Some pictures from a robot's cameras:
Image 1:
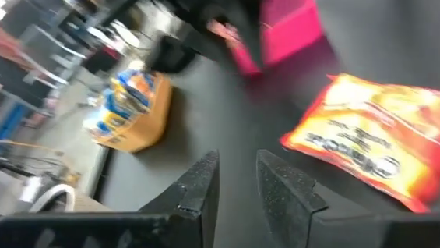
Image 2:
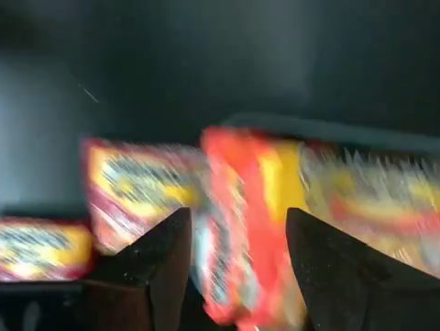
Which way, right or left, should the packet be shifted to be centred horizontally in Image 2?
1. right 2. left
1
